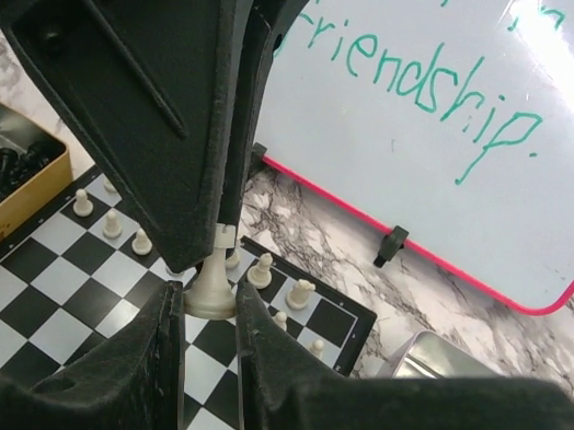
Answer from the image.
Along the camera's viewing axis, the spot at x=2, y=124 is 42 cm out.
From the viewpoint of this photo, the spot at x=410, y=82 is 43 cm away.
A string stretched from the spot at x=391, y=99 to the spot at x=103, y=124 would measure 35 cm.
